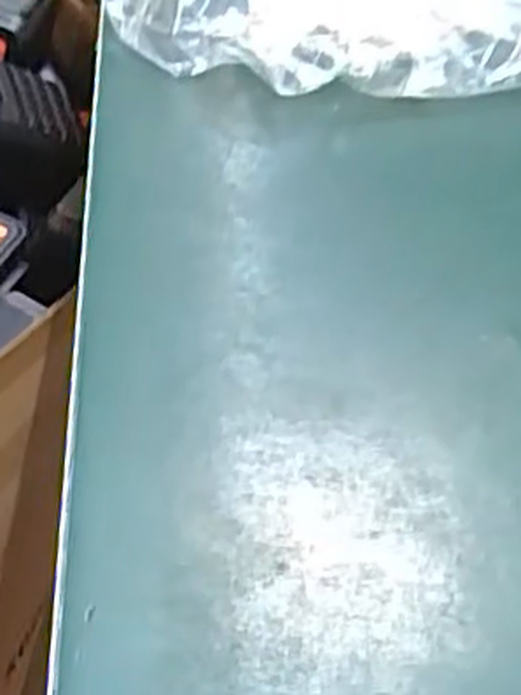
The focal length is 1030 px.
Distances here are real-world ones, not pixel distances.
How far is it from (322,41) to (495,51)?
0.282 ft

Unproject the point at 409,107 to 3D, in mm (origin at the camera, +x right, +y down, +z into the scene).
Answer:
(73, -120, 552)

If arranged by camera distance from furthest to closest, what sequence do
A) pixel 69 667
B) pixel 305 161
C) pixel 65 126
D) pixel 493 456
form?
pixel 65 126 > pixel 305 161 > pixel 493 456 > pixel 69 667

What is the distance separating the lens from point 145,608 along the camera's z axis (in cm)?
35.3

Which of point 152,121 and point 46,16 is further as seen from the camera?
point 46,16

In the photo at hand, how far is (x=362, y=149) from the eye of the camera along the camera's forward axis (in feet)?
1.769

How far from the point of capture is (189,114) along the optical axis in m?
0.535

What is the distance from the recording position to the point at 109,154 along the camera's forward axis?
20.34 inches

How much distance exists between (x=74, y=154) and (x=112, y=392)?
309mm

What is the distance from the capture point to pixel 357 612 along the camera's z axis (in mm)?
362

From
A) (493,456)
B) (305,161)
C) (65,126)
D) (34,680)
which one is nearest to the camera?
(493,456)

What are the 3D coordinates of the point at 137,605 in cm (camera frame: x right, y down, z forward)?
(-4.3, 9.1, 35.4)

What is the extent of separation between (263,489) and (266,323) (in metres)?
0.087

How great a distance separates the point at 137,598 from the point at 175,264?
0.167 m

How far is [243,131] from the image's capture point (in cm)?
53.0

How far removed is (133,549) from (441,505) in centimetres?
11.8

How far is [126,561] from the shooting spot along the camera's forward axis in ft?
1.197

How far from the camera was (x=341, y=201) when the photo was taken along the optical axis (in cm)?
50.6

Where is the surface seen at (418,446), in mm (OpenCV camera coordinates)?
(61, 39, 409)

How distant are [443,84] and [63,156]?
10.08 inches

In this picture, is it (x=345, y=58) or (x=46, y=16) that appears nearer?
(x=345, y=58)

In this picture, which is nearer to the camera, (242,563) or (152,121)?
(242,563)

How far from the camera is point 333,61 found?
0.533 metres
